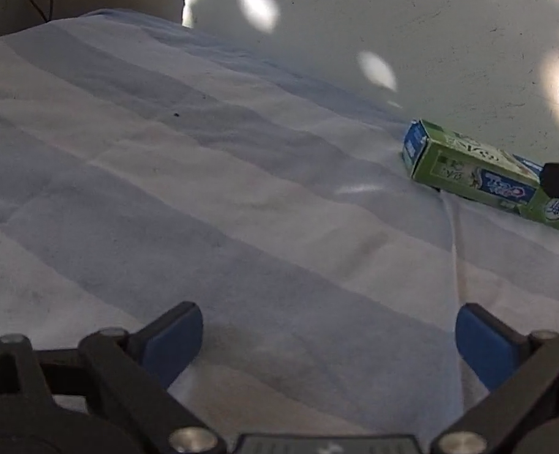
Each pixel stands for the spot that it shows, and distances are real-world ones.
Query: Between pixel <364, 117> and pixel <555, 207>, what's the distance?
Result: Around 168mm
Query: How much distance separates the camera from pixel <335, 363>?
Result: Around 166mm
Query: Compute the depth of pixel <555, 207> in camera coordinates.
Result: Around 297mm
